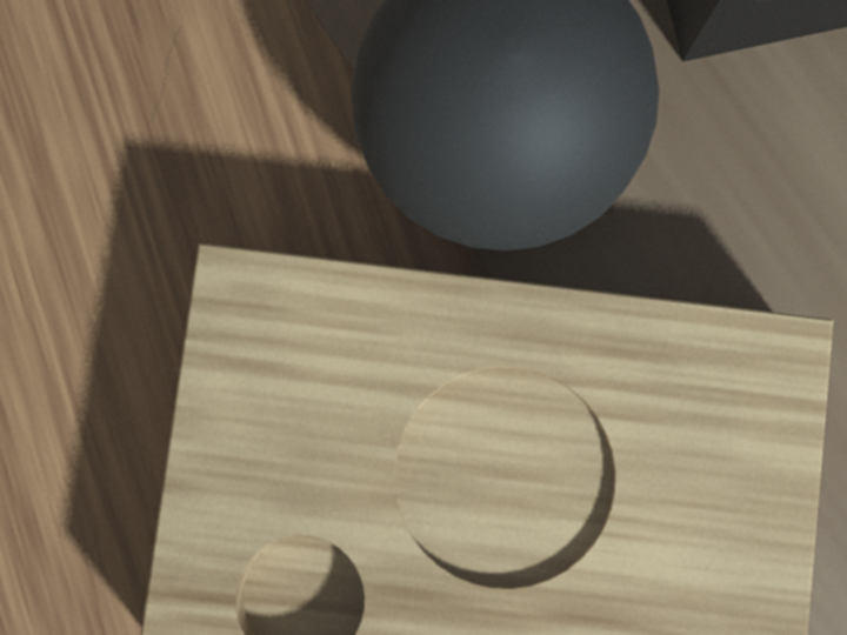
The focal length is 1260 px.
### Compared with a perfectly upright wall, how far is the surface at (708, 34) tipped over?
0 deg

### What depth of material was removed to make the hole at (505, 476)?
0.3 centimeters

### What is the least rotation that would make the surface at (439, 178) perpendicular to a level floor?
39 deg

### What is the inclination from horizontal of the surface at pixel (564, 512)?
0 deg

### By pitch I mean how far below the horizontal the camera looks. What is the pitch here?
83 deg

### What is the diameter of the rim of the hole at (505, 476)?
4.2 centimeters

